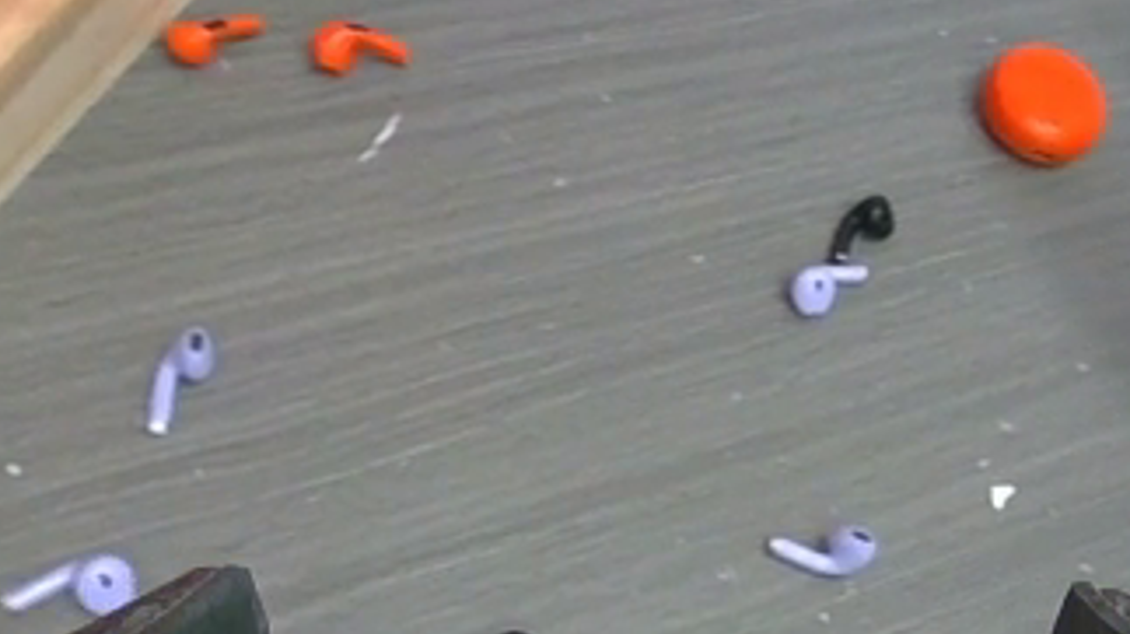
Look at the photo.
between the orange case at <1044, 99> and the earbuds at <830, 558> which is further from camera
Answer: the orange case
I'm curious how wide the orange case at <1044, 99> is. (in centimetres) Round it. Spell it out.
Answer: five centimetres
What distance is there between the earbuds at <830, 558> and the orange case at <1044, 99>, in centimetres? Round it. Spell it out.
Answer: twenty-one centimetres
